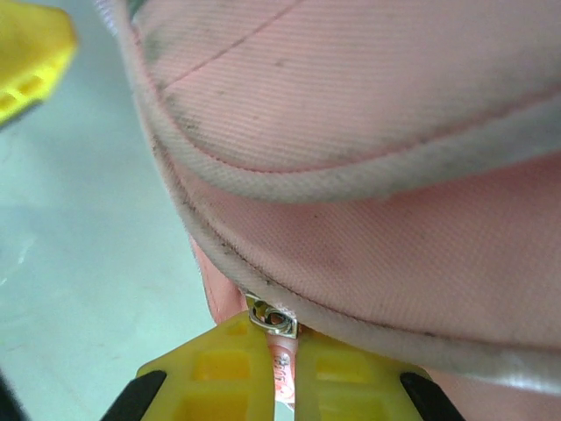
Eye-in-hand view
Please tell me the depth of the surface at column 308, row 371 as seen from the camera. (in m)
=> 0.068 m
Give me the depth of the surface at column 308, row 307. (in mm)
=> 72 mm
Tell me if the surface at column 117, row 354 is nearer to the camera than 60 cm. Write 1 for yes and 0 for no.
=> 1
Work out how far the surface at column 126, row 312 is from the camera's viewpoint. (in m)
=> 0.237 m
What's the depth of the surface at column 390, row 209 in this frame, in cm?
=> 7.2 cm
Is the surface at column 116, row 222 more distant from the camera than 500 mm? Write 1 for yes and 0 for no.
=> 0
